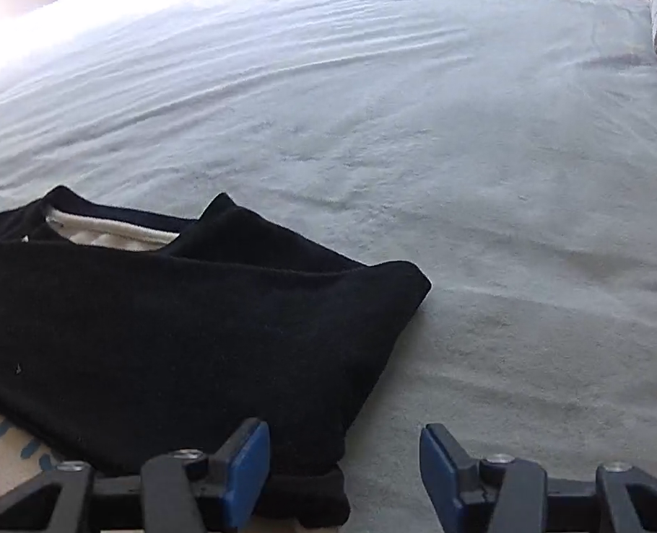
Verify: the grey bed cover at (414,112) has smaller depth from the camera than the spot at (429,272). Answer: no
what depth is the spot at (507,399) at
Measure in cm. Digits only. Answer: 22.5
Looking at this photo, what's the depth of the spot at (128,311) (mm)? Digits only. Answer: 262
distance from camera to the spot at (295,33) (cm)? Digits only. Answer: 70.1
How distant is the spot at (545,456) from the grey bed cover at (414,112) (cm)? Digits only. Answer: 34.1
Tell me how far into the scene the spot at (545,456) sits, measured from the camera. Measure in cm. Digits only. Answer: 20.0
